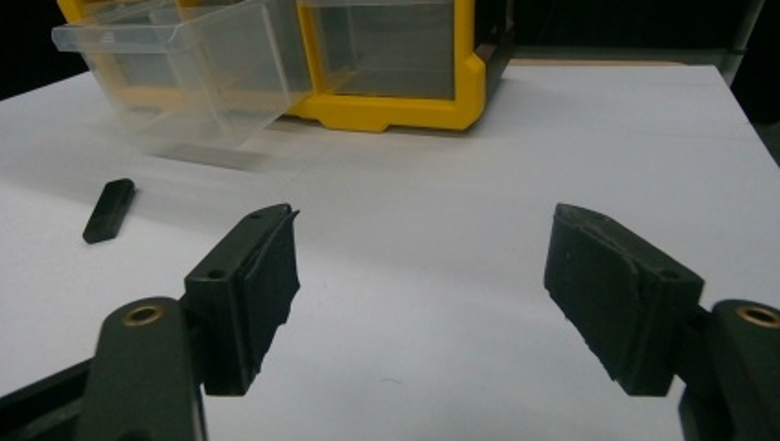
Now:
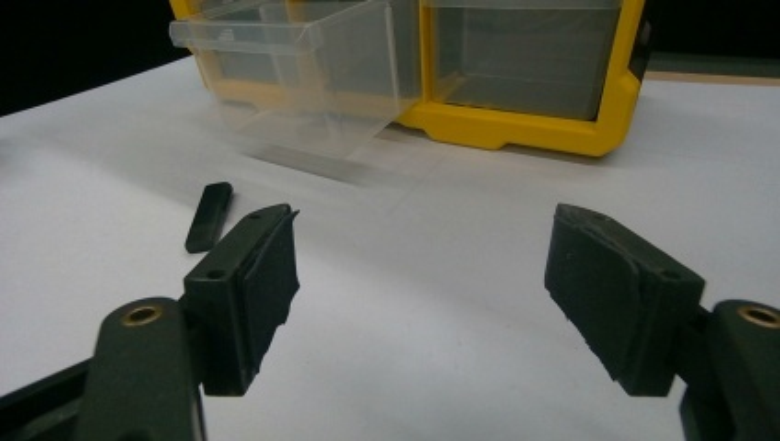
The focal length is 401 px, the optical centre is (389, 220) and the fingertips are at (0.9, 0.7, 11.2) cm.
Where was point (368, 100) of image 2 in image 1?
[260, 94]
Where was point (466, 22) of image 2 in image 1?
[351, 22]
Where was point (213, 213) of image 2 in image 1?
[112, 205]
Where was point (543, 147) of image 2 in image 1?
[422, 127]
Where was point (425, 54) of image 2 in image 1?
[312, 50]
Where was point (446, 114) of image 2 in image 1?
[336, 104]
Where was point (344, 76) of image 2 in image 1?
[231, 73]
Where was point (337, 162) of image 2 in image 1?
[236, 154]
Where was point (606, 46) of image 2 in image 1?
[451, 35]
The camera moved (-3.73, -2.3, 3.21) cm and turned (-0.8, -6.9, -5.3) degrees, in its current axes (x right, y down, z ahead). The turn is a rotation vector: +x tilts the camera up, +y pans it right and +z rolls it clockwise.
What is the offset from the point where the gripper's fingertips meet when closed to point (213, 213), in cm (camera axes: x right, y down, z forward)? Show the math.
Match in image 1: (112, 205)
Lens distortion: small
Without the rotation = (112, 205) rotated by (0.8, 6.9, 5.3) degrees = (180, 179)
Parallax in y = 179 - 213 = -34 px
Pixels from centre = 179 - 220 = -41 px
Depth = (focal length * move down - pixels from centre * move ahead) / parallax = (401 * (-2.3) - (-41) * 3.21) / (-34) = (-922.3 - (-131.61)) / (-34) = -790.69 / (-34) = 23.3 cm
Right of the camera = (x - centre x) * depth / focal length = (213 - 389) * 23.3 / 401 = -10.2 cm
Down from the camera = (y - centre y) * depth / focal length = (213 - 220) * 23.3 / 401 = -0.4 cm
Offset = (right, down, depth) - fingertips = (-10.2, -0.4, 23.3) - (0.9, 0.7, 11.2) = (-11.1, -1.1, 12.1) cm
Would closing now pinch that exact spot? no
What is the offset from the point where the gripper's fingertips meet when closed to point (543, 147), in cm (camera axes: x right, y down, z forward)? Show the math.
Match in image 1: (422, 127)
Lens distortion: small
Without the rotation = (422, 127) rotated by (0.8, 6.9, 5.3) degrees = (480, 125)
Parallax in x = 480 - 543 = -63 px
Pixels from centre = 480 - 389 = 91 px
Depth = (focal length * move right - pixels from centre * move ahead) / parallax = (401 * (-3.73) - 91 * 3.21) / (-63) = (-1495.73 - 292.11) / (-63) = -1787.84 / (-63) = 28.4 cm
Right of the camera = (x - centre x) * depth / focal length = (543 - 389) * 28.4 / 401 = 10.9 cm
Down from the camera = (y - centre y) * depth / focal length = (147 - 220) * 28.4 / 401 = -5.2 cm
Offset = (right, down, depth) - fingertips = (10.9, -5.2, 28.4) - (0.9, 0.7, 11.2) = (10.0, -5.9, 17.2) cm
Would closing now pinch that exact spot? no
